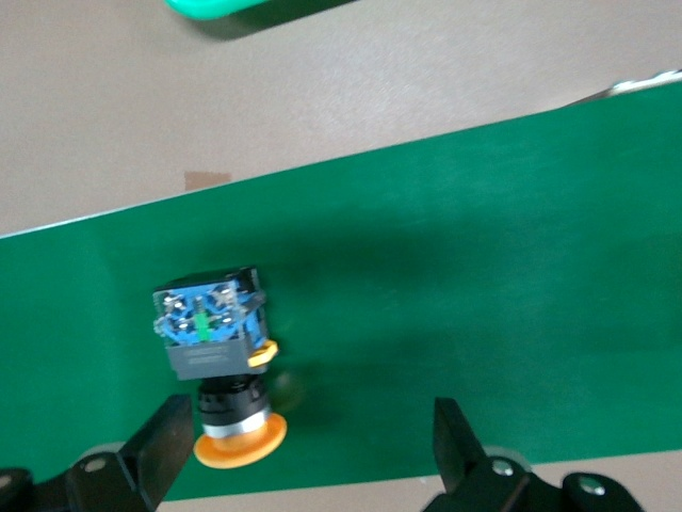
- the surface at [156, 201] depth value: 18.0 centimeters
- the surface at [263, 114] depth value: 23.4 centimeters
- the surface at [367, 218] depth value: 17.0 centimeters
- the surface at [627, 410] depth value: 17.3 centimeters
- the surface at [326, 287] depth value: 17.8 centimeters
- the surface at [632, 443] depth value: 17.5 centimeters
